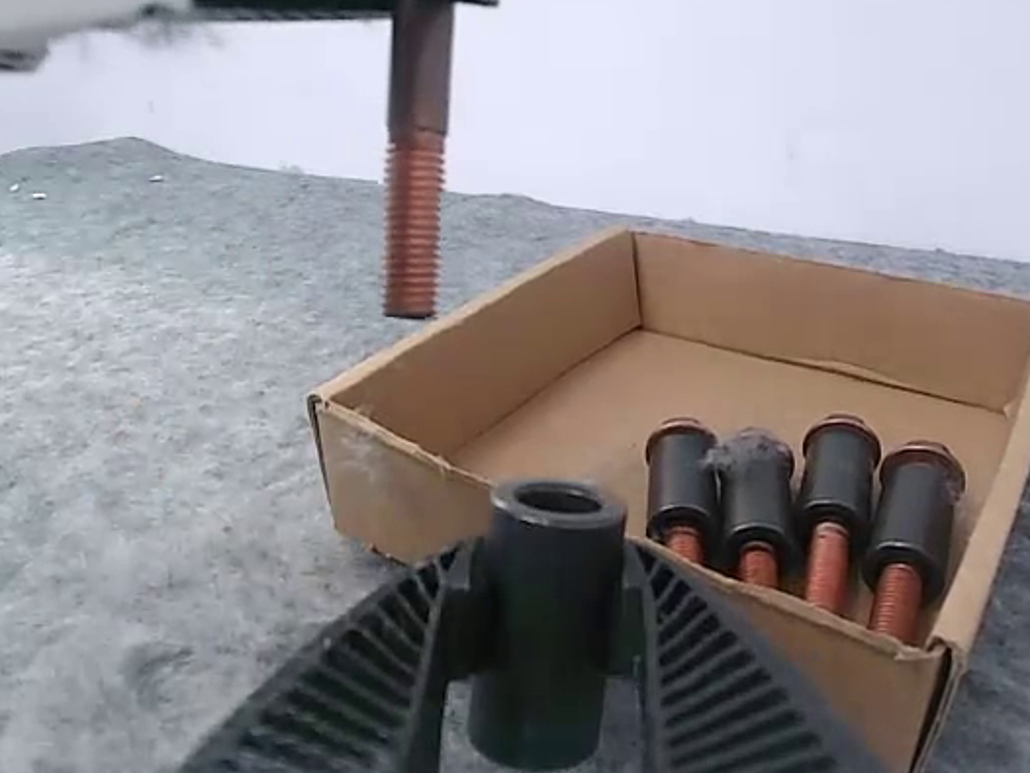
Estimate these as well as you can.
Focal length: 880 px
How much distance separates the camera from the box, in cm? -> 24.2 cm
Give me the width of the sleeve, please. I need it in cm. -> 1.6 cm
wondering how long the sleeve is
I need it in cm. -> 3.7 cm
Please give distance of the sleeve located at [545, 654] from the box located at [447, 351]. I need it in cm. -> 14.2 cm
